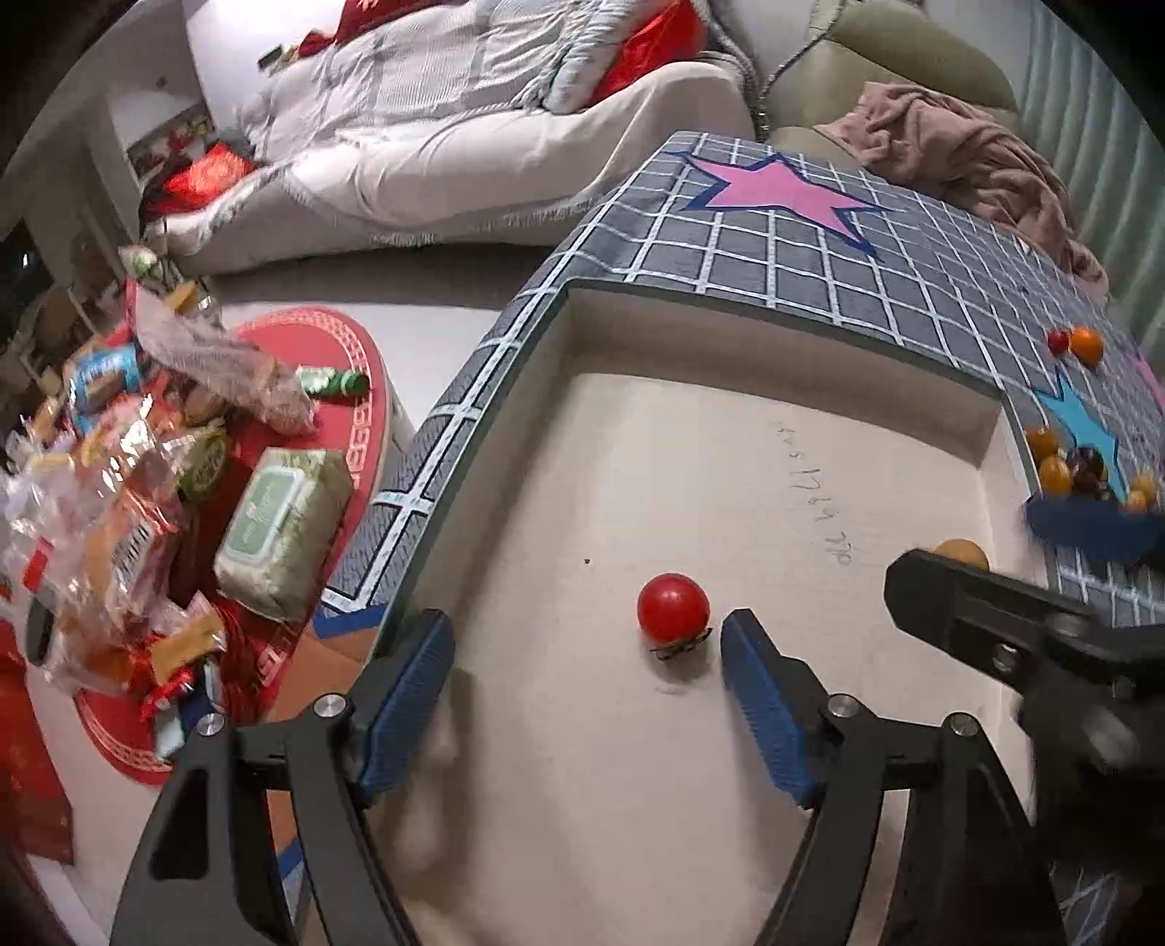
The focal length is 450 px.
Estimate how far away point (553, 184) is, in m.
0.79
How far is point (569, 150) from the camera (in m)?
0.71
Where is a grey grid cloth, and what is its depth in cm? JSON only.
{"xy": [802, 248], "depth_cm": 24.4}
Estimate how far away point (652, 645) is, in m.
0.12
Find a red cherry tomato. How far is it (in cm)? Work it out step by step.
Pixel: (672, 606)
Endpoints: (639, 627), (708, 598)
Apparent span = √((708 - 639)² + (627 - 598)²) = 75 px
Physical span ≈ 2.0 cm
Depth = focal length · physical span / apparent span = 450 · 2.0 / 75 = 12.0 cm
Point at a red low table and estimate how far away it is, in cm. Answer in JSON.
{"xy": [321, 437], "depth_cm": 43.6}
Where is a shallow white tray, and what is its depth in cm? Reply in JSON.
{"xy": [729, 466], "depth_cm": 15.5}
